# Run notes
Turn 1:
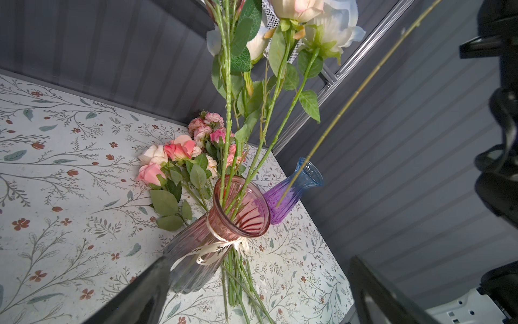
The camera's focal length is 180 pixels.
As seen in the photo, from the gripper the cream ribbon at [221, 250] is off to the left.
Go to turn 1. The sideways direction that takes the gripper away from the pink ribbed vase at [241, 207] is right.
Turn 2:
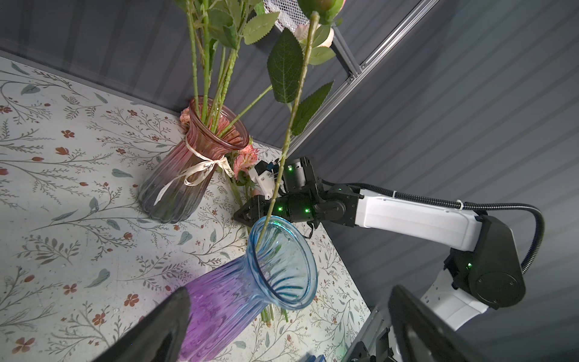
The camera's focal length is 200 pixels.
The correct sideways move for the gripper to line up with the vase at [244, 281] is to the left.
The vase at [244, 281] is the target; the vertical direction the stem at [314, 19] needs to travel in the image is down.
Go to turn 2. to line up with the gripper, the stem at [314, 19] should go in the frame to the left.
